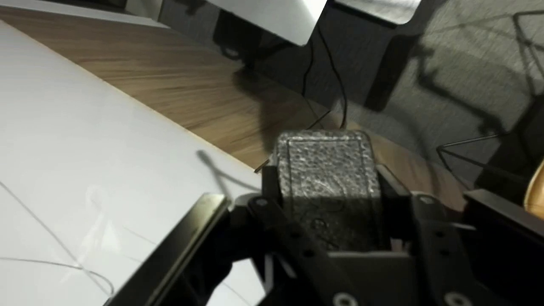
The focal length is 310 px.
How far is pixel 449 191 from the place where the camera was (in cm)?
106.3

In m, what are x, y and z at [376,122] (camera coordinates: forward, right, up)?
(1.379, 0.467, 0.137)

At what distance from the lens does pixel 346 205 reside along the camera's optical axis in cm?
14.1

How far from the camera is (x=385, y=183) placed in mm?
146

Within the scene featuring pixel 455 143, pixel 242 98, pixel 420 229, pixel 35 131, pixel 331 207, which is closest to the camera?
pixel 420 229

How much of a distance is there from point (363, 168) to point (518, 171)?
1.438m

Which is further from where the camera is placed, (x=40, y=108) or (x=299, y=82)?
(x=299, y=82)

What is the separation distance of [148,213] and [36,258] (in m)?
0.133

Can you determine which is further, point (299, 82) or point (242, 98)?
point (299, 82)

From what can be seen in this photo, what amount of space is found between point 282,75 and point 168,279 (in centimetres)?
139.7

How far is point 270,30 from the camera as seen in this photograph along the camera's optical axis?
547mm

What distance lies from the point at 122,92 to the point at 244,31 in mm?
863

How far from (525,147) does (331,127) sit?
2.534ft

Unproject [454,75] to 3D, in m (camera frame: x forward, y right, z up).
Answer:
(1.239, 0.728, 0.309)

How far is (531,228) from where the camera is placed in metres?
0.105

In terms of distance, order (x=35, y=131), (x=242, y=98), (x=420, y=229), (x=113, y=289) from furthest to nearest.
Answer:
(x=242, y=98) > (x=35, y=131) > (x=113, y=289) > (x=420, y=229)

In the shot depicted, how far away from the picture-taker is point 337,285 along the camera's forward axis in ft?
0.243

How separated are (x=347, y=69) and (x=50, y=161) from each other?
1.178m

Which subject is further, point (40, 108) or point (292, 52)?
point (292, 52)

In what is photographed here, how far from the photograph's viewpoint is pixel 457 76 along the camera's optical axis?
123.5cm

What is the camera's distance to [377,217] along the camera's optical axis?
0.454ft

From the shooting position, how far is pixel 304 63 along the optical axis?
1.386m

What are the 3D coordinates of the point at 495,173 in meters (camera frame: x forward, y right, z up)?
(1.270, 0.913, -0.084)
